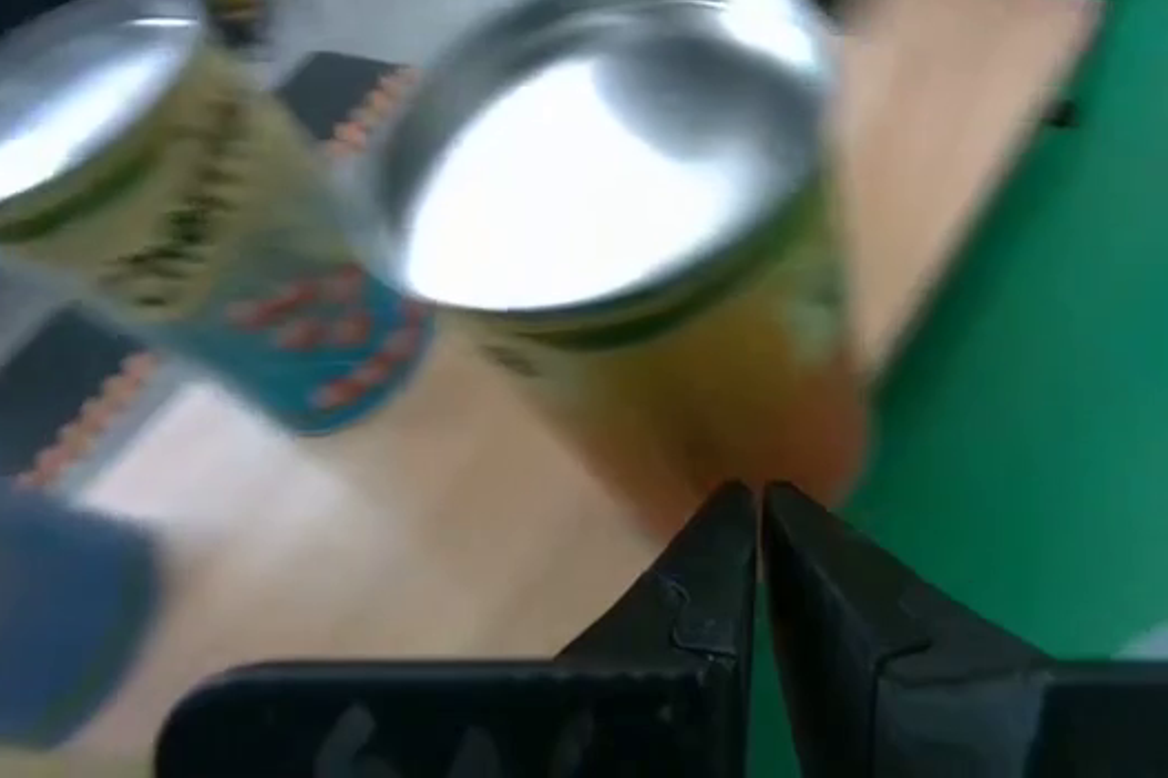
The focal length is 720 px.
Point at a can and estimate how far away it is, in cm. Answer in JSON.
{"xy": [160, 200], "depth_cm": 14.4}
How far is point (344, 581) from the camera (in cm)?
18.9
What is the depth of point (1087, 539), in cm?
18.8
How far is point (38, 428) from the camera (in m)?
1.66
